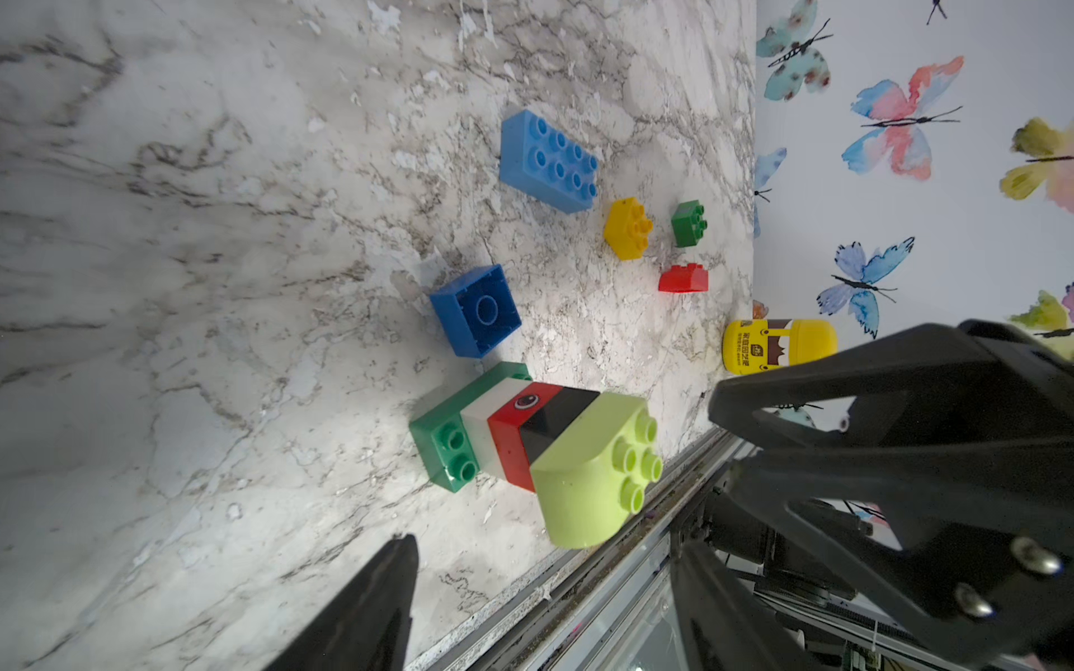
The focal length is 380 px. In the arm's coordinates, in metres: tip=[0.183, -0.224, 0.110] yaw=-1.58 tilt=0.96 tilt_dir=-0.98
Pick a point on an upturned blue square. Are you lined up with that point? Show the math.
Upturned blue square: pixel (475, 311)
Where the gripper would land, going straight down: (361, 470)
Error right in the image ≈ 0.041 m
Error up in the image ≈ 0.064 m
Image right, in the arm's axes = (cos(yaw), sin(yaw)) = (cos(-1.58), sin(-1.58)) = (-0.009, -1.000)
Image up, in the arm's axes = (-sin(yaw), cos(yaw)) = (1.000, -0.009)
Move = error right * image right + error up * image up = 0.041 * (-0.009, -1.000) + 0.064 * (1.000, -0.009) = (0.064, -0.042) m
Goal = tip + move = (0.183, -0.224) + (0.064, -0.042) = (0.247, -0.266) m
Distance to move = sqrt(0.064^2 + (-0.042)^2) = 0.077 m
Lined up (within 0.02 m)? 0.077 >= 0.02, so no
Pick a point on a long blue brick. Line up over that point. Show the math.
Long blue brick: pixel (548, 160)
Where the gripper would land, going straight down: (361, 470)
Error right in the image ≈ 0.093 m
Error up in the image ≈ 0.149 m
Image right, in the arm's axes = (cos(yaw), sin(yaw)) = (cos(-1.58), sin(-1.58)) = (-0.009, -1.000)
Image up, in the arm's axes = (-sin(yaw), cos(yaw)) = (1.000, -0.009)
Move = error right * image right + error up * image up = 0.093 * (-0.009, -1.000) + 0.149 * (1.000, -0.009) = (0.148, -0.094) m
Goal = tip + move = (0.183, -0.224) + (0.148, -0.094) = (0.331, -0.318) m
Distance to move = sqrt(0.148^2 + (-0.094)^2) = 0.175 m
Lined up before moving (within 0.02 m)? 0.175 >= 0.02, so no
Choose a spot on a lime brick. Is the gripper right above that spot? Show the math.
Lime brick: pixel (587, 471)
Where the gripper would land, going straight down: (361, 470)
Error right in the image ≈ 0.025 m
Error up in the image ≈ 0.013 m
Image right, in the arm's axes = (cos(yaw), sin(yaw)) = (cos(-1.58), sin(-1.58)) = (-0.009, -1.000)
Image up, in the arm's axes = (-sin(yaw), cos(yaw)) = (1.000, -0.009)
Move = error right * image right + error up * image up = 0.025 * (-0.009, -1.000) + 0.013 * (1.000, -0.009) = (0.013, -0.025) m
Goal = tip + move = (0.183, -0.224) + (0.013, -0.025) = (0.196, -0.249) m
Distance to move = sqrt(0.013^2 + (-0.025)^2) = 0.028 m
Lined up (within 0.02 m)? 0.028 >= 0.02, so no
